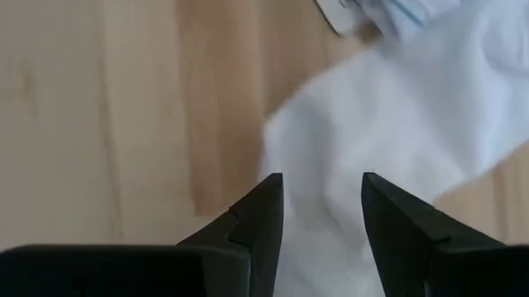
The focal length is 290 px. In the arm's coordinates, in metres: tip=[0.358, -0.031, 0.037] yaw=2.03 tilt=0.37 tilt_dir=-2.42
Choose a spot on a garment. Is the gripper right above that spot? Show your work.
Garment: pixel (415, 115)
Where the gripper would land: (319, 170)
Offset right in the picture ≈ 0.046 m
Offset up in the picture ≈ 0.028 m
Picture right, in the arm's axes = (cos(yaw), sin(yaw)) = (cos(2.03), sin(2.03)) = (-0.443, 0.896)
Picture up, in the arm's axes = (-sin(yaw), cos(yaw)) = (-0.896, -0.443)
Move = offset right × picture right + offset up × picture up = 0.046 × (-0.443, 0.896) + 0.028 × (-0.896, -0.443) = (-0.045, 0.029) m
New position = tip + move = (0.358, -0.031) + (-0.045, 0.029) = (0.313, -0.002) m
Length of the move = √((-0.045)² + 0.029²) = 0.054 m
Lined up (within 0.02 m)? 0.054 ≥ 0.02, so no
